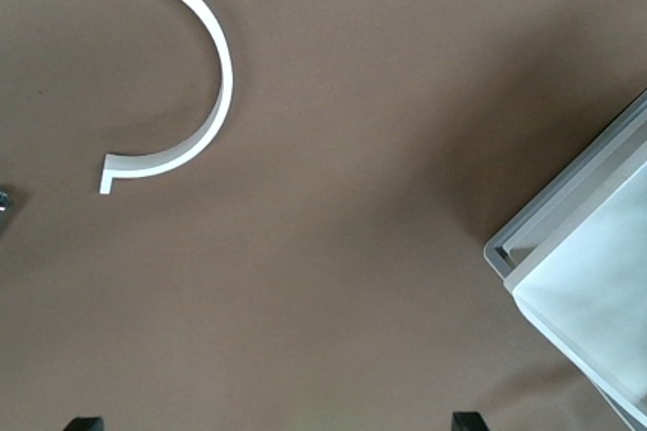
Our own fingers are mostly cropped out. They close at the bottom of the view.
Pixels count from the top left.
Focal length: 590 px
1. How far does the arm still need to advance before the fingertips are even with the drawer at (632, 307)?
That'd be 22.1cm.
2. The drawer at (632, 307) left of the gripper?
nope
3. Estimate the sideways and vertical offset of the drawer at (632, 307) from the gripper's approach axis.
Go 21.8cm to the right and 2.5cm down.
